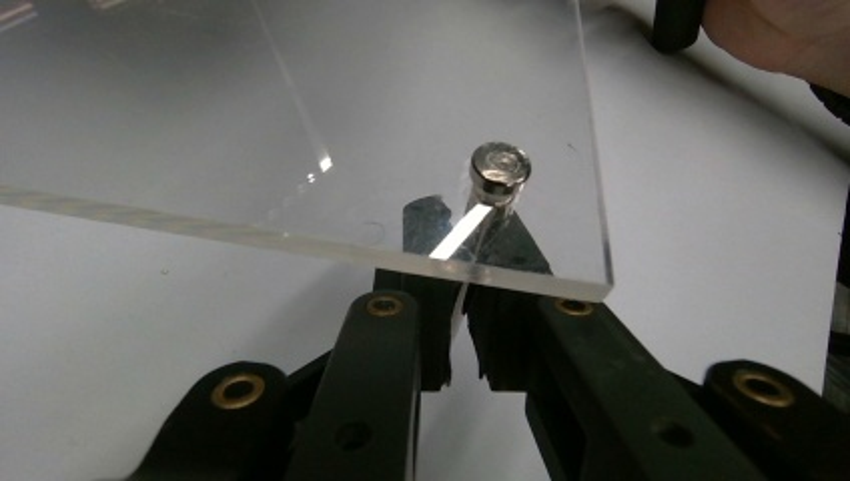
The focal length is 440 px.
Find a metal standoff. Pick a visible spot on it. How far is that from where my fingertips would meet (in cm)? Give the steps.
Where the fingertips would meet: pixel (464, 248), depth ≈ 11.2 cm
Metal standoff: pixel (500, 169), depth ≈ 8.6 cm
Ahead = object depth - fingertip depth = 8.6 - 11.2 = -2.6 cm
Right of the fingertips ≈ 0.5 cm
Down from the fingertips ≈ -1.6 cm
Straight-line distance = √(ahead² + right² + down²) = √((-2.6)² + 0.5² + (-1.6)²) = 3.1 cm
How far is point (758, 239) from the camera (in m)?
0.190
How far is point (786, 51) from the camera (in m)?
0.236
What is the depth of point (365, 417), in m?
0.052
